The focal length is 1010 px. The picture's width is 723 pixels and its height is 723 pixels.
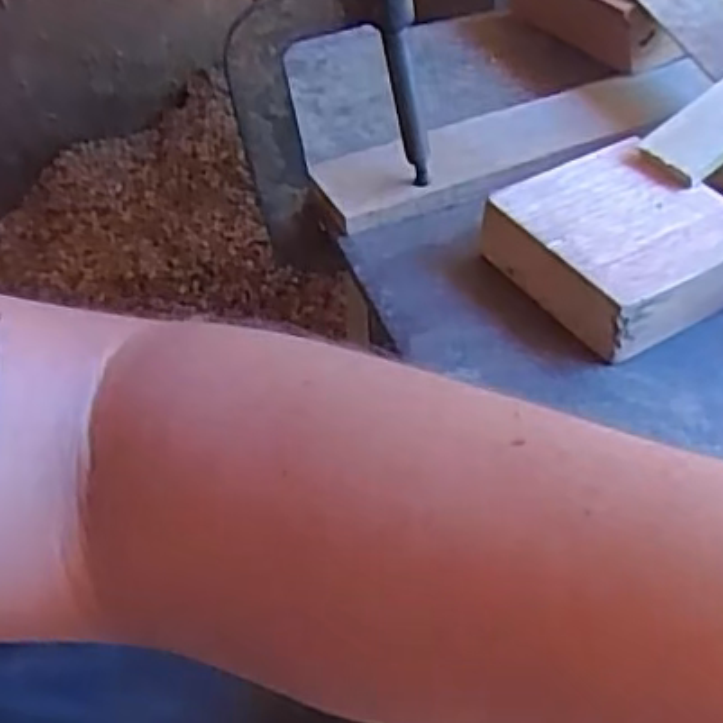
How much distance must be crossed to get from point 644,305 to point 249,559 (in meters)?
0.24

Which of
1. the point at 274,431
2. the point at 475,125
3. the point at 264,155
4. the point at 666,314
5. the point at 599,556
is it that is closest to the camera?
the point at 599,556

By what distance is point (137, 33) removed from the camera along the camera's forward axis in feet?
4.59

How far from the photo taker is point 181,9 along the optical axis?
1.39 meters

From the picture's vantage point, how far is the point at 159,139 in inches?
57.30

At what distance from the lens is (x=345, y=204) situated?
1.587 feet

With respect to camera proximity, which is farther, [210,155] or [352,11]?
[210,155]

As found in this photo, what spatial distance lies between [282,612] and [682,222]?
28.9cm

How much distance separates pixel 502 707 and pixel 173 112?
54.34 inches

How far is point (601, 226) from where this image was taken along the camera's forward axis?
1.415 feet

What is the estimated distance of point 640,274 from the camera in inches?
16.06

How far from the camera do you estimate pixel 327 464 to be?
21.3cm

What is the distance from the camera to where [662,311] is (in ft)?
1.34

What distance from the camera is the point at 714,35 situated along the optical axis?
51.0 cm

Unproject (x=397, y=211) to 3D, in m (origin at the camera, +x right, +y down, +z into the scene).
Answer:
(0.018, -0.072, 0.489)

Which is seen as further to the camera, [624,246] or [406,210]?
[406,210]

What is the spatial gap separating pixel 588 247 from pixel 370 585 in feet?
0.85

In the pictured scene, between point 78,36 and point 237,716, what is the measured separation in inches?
45.08

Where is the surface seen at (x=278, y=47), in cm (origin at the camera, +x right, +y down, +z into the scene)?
(-3.5, -13.5, 43.8)

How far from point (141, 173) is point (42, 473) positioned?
1.27 meters

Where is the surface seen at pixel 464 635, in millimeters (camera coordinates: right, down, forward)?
(19, 50, 185)

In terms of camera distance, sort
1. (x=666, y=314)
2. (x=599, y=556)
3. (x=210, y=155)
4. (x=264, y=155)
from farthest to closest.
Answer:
1. (x=210, y=155)
2. (x=264, y=155)
3. (x=666, y=314)
4. (x=599, y=556)

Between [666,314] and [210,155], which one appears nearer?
[666,314]
